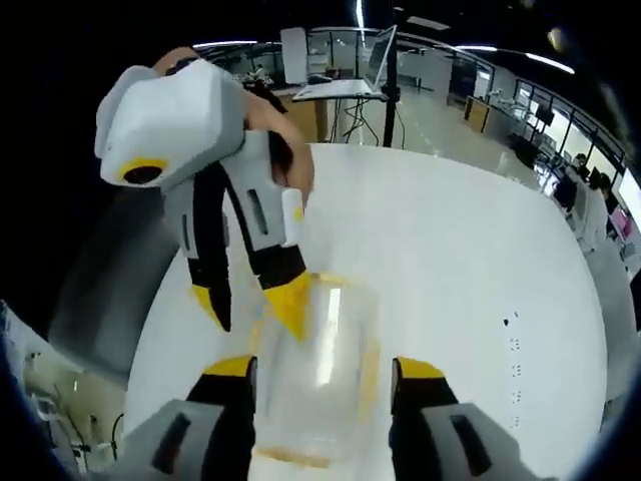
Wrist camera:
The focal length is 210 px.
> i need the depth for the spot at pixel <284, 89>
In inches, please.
54.1 in
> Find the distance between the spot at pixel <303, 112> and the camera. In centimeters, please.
150.3 cm
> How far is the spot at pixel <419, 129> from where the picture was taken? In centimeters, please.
261.9 cm
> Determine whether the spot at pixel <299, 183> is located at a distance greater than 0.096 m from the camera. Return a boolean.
True
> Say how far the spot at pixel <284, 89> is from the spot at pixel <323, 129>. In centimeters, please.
57.2 cm
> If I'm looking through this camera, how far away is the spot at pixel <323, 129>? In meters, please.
1.799 m
